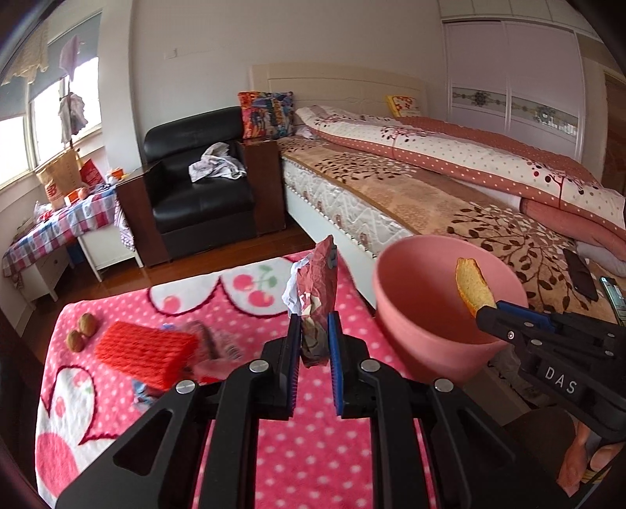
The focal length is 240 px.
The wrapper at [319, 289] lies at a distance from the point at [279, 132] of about 64 inches.
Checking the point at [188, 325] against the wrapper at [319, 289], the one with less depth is the wrapper at [319, 289].
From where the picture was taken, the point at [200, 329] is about 8 inches away.
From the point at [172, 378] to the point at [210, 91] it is 74 inches.
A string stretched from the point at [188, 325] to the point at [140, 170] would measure 57 inches.
